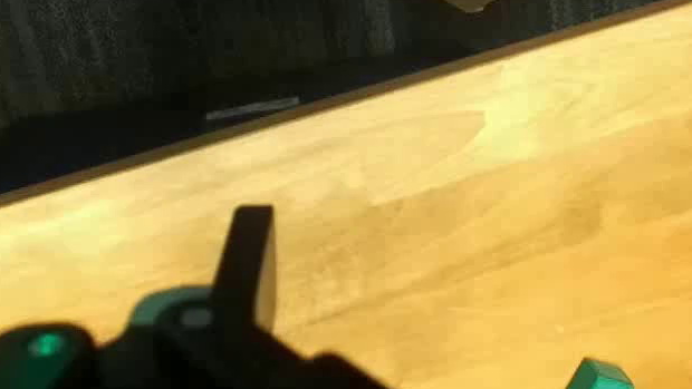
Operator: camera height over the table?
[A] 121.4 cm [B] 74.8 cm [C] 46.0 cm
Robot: C
